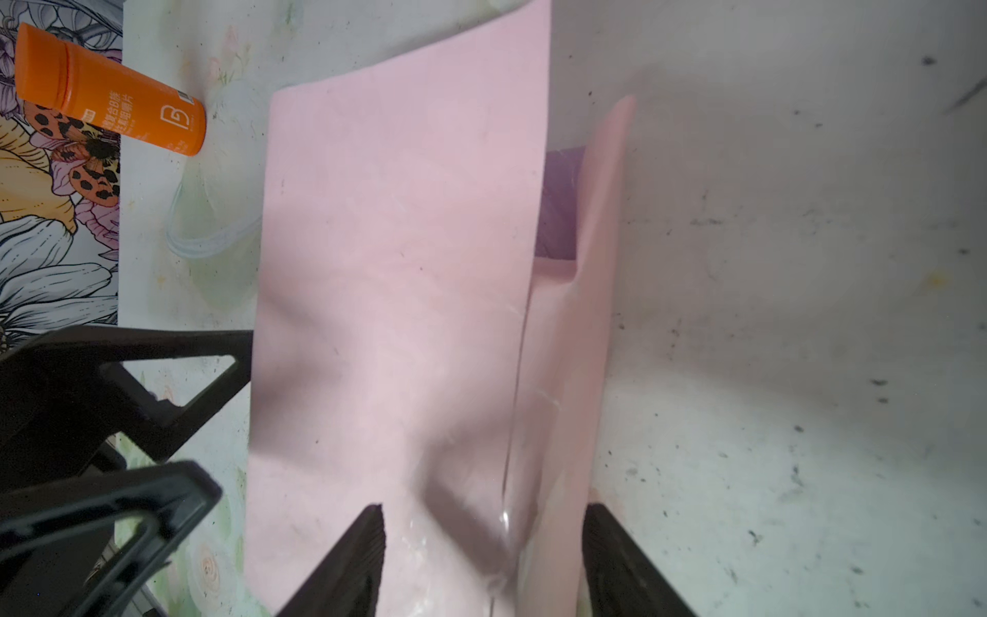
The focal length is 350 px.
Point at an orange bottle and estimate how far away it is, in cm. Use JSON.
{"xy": [109, 102], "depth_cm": 28.7}
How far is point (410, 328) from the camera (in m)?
0.103
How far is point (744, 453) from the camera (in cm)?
12.8
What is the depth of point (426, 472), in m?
0.101
